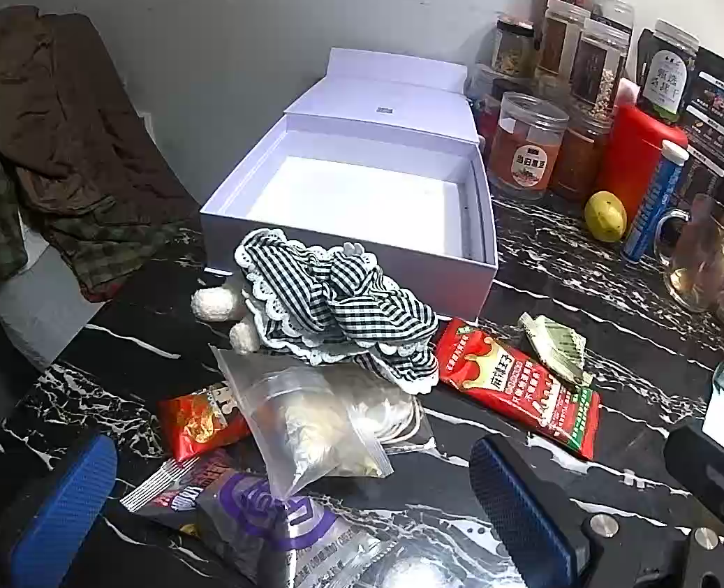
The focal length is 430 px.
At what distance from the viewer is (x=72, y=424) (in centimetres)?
22.0

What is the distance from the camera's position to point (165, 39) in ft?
2.281

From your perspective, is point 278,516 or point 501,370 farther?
point 501,370

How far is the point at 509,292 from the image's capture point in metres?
0.364

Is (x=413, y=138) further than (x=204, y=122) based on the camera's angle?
No

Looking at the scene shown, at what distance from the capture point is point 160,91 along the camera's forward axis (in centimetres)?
78.3

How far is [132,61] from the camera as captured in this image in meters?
0.739

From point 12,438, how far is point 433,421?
0.282m

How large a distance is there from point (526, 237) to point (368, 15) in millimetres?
454

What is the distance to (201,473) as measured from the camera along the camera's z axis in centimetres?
19.1

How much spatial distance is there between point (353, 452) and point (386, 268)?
0.468 ft

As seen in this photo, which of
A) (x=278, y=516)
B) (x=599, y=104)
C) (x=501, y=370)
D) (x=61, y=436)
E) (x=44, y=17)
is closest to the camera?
(x=278, y=516)

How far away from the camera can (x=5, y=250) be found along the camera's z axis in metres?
0.521

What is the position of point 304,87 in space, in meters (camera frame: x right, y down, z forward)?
(-0.093, -0.379, 0.717)

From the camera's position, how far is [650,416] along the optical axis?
281mm

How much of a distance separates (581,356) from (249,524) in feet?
0.809

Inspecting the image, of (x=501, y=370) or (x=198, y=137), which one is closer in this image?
(x=501, y=370)

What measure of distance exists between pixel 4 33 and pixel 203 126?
0.477 metres

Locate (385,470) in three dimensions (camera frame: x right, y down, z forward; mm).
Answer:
(15, 93, 215)

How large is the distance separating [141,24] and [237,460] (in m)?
0.888

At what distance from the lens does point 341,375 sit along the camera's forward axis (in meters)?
0.241

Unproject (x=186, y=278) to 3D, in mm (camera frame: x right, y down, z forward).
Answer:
(-142, -13, 329)

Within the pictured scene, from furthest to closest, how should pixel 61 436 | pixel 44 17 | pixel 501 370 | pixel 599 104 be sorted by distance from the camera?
1. pixel 44 17
2. pixel 599 104
3. pixel 501 370
4. pixel 61 436
